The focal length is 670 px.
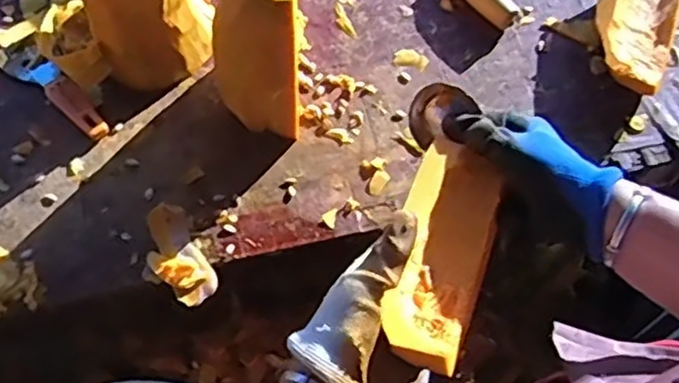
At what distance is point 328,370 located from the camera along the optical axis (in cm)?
40.7

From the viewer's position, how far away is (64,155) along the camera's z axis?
2.102 ft

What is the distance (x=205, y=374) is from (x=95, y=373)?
0.16 metres

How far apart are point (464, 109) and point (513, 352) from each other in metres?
0.40

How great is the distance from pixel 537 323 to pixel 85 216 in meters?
0.56

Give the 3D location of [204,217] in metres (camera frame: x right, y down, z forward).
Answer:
(-0.123, 0.024, 0.616)

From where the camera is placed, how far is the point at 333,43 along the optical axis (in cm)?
71.9

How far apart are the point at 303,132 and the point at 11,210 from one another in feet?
0.91

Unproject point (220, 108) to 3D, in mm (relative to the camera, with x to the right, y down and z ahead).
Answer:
(-119, -83, 671)

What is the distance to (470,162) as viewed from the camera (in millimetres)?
512

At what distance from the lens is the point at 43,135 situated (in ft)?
2.13

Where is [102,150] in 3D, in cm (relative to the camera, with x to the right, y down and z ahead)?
(-22.8, -3.9, 64.7)

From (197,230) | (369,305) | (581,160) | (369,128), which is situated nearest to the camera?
(369,305)

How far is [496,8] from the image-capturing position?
0.72 meters

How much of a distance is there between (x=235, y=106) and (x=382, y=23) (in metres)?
0.20

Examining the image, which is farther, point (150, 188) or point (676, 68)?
point (676, 68)

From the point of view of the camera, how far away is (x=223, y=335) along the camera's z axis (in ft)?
2.25

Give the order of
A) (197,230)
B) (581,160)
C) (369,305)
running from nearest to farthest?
1. (369,305)
2. (581,160)
3. (197,230)

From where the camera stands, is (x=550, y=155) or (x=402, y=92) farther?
(x=402, y=92)

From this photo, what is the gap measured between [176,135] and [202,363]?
0.737 feet

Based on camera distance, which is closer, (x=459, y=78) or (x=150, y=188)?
(x=150, y=188)

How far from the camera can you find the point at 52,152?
0.64m

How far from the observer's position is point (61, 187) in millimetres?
627
